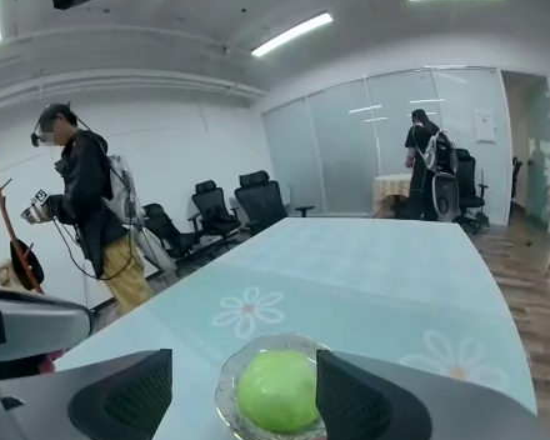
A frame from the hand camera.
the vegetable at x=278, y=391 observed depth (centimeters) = 14.0
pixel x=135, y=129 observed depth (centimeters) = 201.9
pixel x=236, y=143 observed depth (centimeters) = 331.9
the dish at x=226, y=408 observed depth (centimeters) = 14.4
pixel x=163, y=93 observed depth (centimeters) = 230.8
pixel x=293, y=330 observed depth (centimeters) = 28.6
